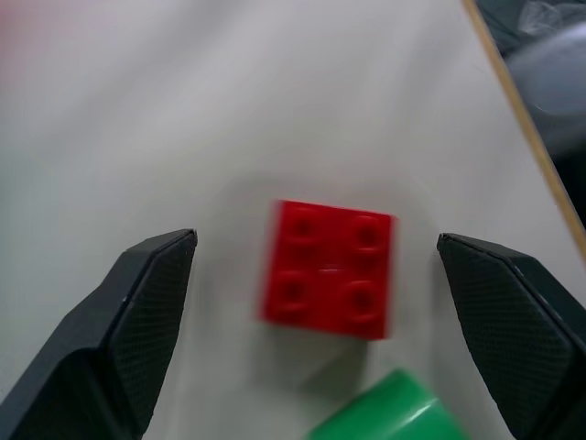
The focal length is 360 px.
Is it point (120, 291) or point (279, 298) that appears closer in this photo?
point (120, 291)

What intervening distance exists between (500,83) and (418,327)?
0.308 ft

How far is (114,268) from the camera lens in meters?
0.072

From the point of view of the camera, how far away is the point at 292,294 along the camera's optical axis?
0.090 meters

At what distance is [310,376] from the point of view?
0.099 metres

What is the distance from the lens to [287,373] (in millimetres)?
100

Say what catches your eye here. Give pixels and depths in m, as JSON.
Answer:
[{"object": "red brick", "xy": [330, 269], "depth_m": 0.092}]

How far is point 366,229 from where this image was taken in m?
0.094

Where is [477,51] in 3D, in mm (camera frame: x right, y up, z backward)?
(69, 64, -134)

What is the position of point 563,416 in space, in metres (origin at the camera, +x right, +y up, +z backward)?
(0.046, -0.033, -0.060)

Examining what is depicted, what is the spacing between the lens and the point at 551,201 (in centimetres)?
11.4

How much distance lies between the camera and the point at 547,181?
0.117 meters

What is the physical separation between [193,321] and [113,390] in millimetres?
44

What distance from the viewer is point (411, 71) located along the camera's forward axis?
131 millimetres

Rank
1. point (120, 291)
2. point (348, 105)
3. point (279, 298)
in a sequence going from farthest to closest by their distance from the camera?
1. point (348, 105)
2. point (279, 298)
3. point (120, 291)

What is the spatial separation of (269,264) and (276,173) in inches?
1.48

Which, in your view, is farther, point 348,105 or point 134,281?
point 348,105
